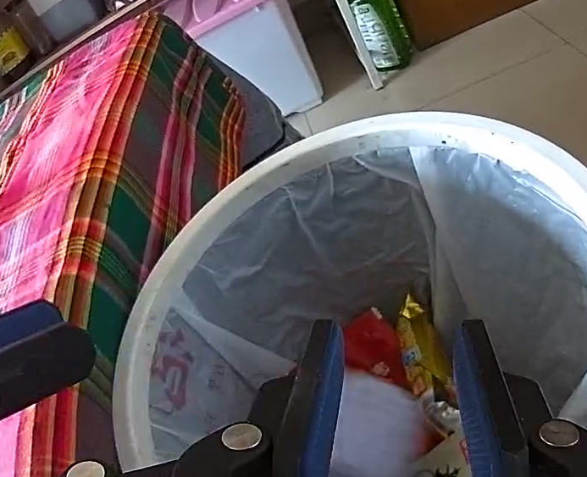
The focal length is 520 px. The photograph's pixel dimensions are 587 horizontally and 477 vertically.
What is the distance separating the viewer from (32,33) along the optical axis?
1.174 m

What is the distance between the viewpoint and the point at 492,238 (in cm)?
26.4

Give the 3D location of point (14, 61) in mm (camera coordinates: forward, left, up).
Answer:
(1179, 755, 439)

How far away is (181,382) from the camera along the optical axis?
0.263 metres

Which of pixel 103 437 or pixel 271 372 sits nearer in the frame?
pixel 103 437

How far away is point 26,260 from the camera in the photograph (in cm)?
27.8

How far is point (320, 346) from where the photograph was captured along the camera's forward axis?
108 mm

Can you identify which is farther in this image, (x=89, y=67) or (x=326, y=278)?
(x=89, y=67)

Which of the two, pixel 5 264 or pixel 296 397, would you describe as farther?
pixel 5 264

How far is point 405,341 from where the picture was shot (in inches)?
13.01

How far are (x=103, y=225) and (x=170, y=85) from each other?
216mm

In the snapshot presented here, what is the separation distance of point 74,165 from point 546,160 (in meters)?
0.279

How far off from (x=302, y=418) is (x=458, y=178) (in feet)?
0.665

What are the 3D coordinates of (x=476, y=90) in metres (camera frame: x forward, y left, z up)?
(0.969, -0.361, 0.298)

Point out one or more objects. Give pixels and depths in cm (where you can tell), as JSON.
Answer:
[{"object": "plaid-covered table", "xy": [76, 180], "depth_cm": 30.4}, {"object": "green bottle", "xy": [381, 28], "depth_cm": 103.7}, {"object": "pink-lidded box", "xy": [246, 19], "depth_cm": 97.8}, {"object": "foam net", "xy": [373, 443]}]

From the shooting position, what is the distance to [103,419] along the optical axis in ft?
0.705

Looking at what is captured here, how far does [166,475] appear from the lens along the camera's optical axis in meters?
0.079

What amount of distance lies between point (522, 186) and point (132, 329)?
0.668 ft
